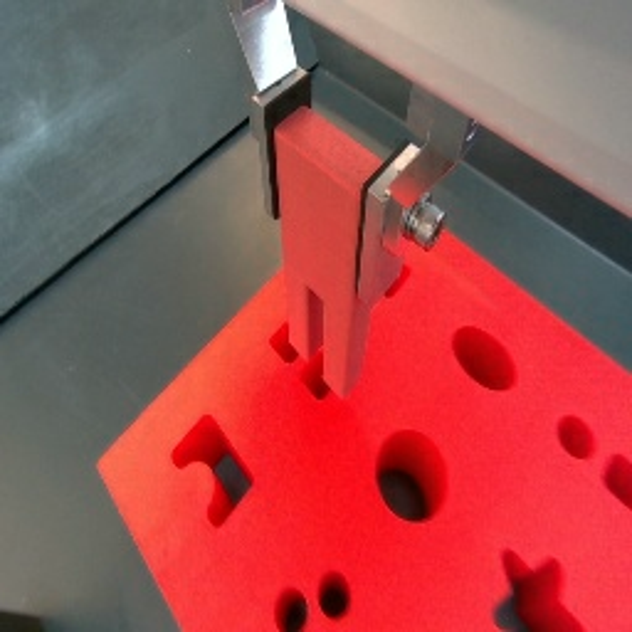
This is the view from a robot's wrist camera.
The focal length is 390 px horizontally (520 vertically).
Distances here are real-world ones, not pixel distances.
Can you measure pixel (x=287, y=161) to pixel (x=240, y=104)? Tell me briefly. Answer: It's about 0.295 m.
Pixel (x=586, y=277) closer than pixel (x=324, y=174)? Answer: no
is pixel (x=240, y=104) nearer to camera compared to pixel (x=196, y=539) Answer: no
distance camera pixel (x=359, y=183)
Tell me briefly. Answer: About 0.111 m.
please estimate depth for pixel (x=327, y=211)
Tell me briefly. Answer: It's about 0.124 m away.
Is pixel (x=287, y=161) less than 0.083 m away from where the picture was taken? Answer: no
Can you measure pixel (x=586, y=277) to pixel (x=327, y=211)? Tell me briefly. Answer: I'd say 0.274 m.
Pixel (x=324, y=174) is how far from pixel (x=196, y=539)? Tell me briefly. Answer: It comes to 0.143 m.
